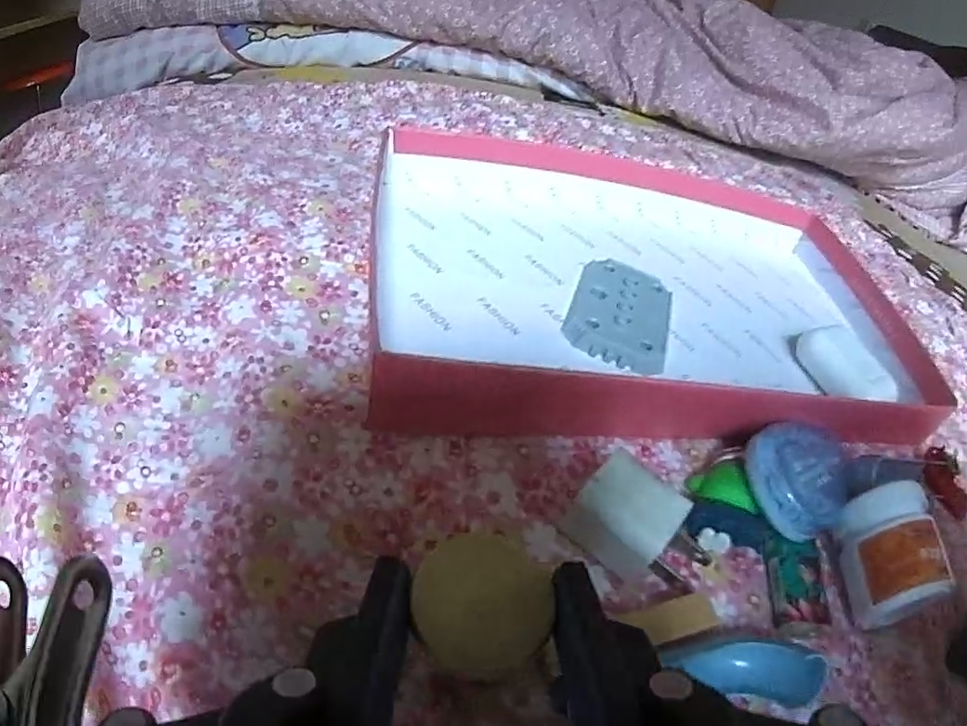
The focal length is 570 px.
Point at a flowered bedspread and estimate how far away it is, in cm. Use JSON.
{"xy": [127, 352], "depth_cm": 18.1}
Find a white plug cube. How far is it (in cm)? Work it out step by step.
Location: (629, 510)
Opposite edges: (582, 487), (667, 548)
Apparent span = sqrt((667 - 582)**2 + (548 - 487)**2) = 105 px
Real span ~ 2.9 cm
Distance from the camera = focal length * real span / apparent span = 570 * 2.9 / 105 = 15.7 cm
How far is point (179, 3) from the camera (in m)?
0.509
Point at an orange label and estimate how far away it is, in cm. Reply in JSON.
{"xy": [894, 553], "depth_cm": 14.8}
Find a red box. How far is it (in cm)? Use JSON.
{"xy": [647, 400], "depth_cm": 17.5}
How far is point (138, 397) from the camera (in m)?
0.171
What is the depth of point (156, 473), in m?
0.157
